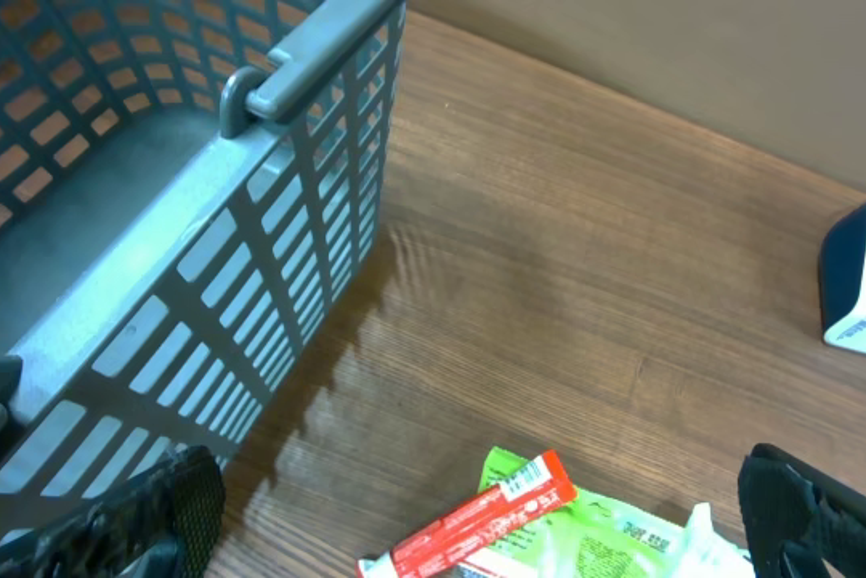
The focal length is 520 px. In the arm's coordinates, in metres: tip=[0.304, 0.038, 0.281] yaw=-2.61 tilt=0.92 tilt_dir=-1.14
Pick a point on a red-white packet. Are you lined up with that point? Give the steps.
Red-white packet: at (534, 492)
Where the gripper would land if lowered vertically: (427, 526)
Error right in the picture ≈ 0.067 m
Error up in the picture ≈ 0.021 m
Picture right, in the arm's axes = (cos(yaw), sin(yaw)) = (cos(-2.61), sin(-2.61)) = (-0.862, -0.507)
Picture up, in the arm's axes = (-sin(yaw), cos(yaw)) = (0.507, -0.862)
Move = error right × picture right + error up × picture up = 0.067 × (-0.862, -0.507) + 0.021 × (0.507, -0.862) = (-0.047, -0.052) m
Goal = tip + move = (0.304, 0.038) + (-0.047, -0.052) = (0.257, -0.014) m
Distance to move = √((-0.047)² + (-0.052)²) = 0.070 m
Lined up (within 0.02 m)? 0.070 ≥ 0.02, so no
